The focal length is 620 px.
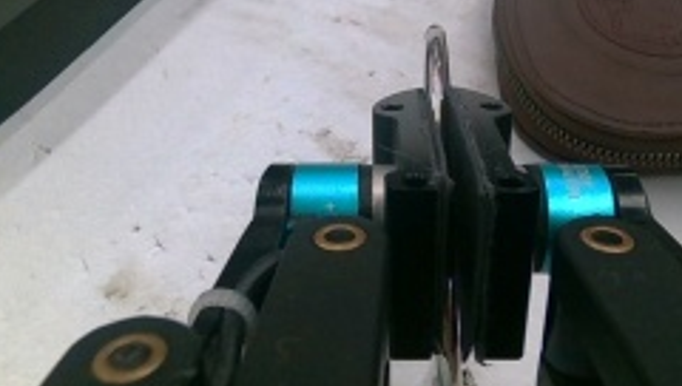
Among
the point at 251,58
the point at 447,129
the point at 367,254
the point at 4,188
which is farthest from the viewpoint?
the point at 251,58

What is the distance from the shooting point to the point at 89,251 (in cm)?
18.5

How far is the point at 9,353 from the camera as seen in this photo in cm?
17.0

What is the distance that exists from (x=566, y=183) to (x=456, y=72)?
0.455 ft

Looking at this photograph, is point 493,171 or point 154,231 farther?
point 154,231

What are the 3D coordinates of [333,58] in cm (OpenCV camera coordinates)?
(-0.2, -5.0, 22.4)

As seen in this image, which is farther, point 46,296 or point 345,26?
point 345,26

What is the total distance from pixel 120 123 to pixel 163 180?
0.097 feet

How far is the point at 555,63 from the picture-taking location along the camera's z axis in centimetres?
18.1

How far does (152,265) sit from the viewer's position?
0.182m

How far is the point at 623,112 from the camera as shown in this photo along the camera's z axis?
0.170 m

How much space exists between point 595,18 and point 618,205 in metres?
0.129

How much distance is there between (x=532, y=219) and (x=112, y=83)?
181mm

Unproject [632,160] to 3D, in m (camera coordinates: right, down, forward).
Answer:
(0.086, -0.010, 0.176)

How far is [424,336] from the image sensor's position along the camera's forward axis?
0.295ft

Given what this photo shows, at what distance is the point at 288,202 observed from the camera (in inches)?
3.53

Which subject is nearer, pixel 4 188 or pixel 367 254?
pixel 367 254

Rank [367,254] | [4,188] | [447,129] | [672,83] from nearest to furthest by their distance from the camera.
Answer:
[367,254] → [447,129] → [672,83] → [4,188]

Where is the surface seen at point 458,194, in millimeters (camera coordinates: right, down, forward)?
(18, 0, 93)

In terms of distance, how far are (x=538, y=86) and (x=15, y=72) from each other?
16.9 centimetres

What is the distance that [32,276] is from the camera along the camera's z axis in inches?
7.15

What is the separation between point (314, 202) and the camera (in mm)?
90

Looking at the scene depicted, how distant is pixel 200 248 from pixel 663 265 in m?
0.140
